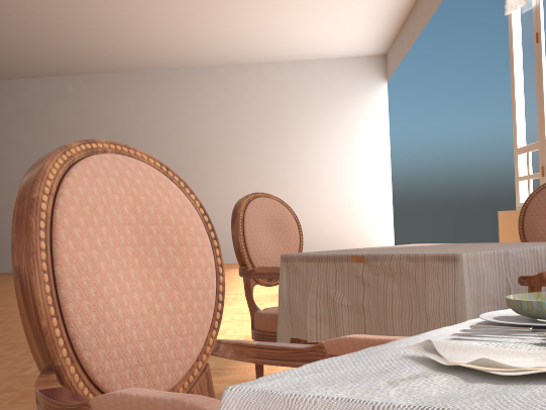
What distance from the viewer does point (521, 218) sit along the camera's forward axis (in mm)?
4018

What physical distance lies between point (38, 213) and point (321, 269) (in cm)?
207

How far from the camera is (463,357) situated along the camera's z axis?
701 millimetres

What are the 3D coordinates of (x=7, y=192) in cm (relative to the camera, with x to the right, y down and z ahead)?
(-551, -27, 1820)

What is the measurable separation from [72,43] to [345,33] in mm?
4730

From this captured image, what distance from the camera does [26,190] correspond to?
1.16 meters

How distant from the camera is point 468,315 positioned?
271 cm

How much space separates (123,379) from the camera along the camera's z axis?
3.95 ft

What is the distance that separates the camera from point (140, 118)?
59.6 ft

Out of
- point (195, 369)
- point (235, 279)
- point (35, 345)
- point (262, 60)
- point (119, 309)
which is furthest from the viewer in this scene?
point (262, 60)

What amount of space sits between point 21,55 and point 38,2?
3.73 m

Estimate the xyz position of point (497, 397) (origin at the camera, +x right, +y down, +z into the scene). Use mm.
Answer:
(143, 124, 588)

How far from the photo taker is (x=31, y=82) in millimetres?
18238

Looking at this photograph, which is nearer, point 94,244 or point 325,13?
point 94,244

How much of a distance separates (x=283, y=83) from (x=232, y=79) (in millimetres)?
1017

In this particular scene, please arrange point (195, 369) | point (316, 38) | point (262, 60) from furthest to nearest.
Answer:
point (262, 60), point (316, 38), point (195, 369)

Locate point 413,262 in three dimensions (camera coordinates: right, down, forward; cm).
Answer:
(44, 18, 285)

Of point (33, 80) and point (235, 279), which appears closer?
point (235, 279)

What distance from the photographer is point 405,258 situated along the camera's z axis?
2.87 meters

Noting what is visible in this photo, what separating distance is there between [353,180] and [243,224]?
566 inches

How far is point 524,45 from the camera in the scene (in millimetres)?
7378

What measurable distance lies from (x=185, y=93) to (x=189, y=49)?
191 cm

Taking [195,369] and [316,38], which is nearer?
[195,369]
